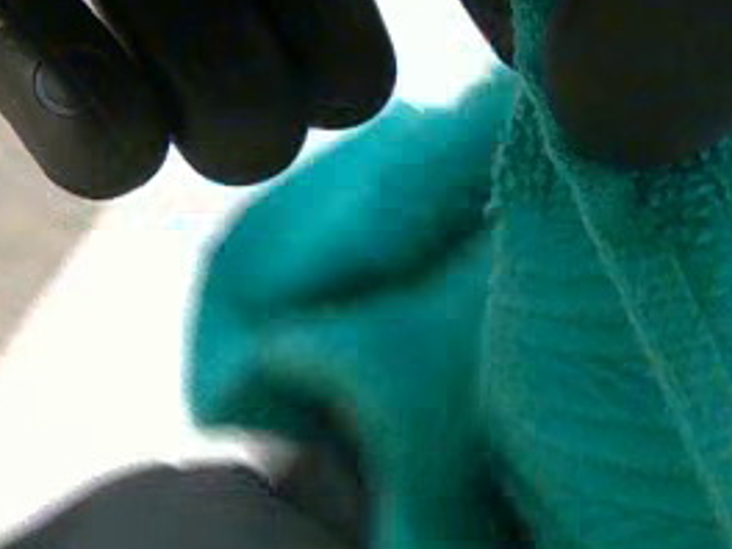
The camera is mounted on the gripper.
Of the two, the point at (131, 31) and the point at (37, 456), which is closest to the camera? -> point at (131, 31)
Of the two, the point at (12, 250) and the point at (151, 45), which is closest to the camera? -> point at (151, 45)
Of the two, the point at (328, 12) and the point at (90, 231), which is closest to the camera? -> point at (328, 12)
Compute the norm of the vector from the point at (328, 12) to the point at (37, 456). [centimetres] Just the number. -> 41.1
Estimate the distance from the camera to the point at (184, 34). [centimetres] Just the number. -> 12.9
